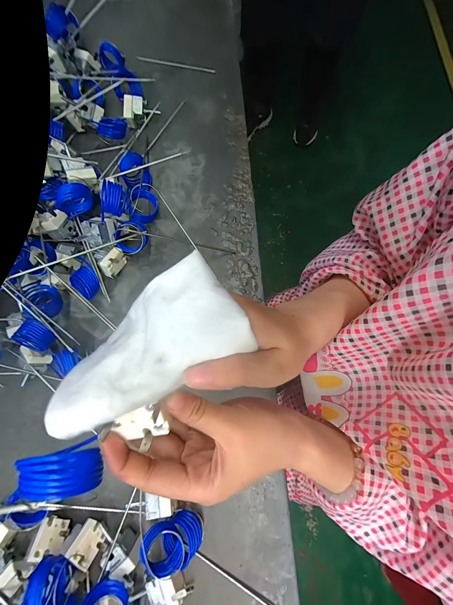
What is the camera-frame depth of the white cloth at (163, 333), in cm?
15.3
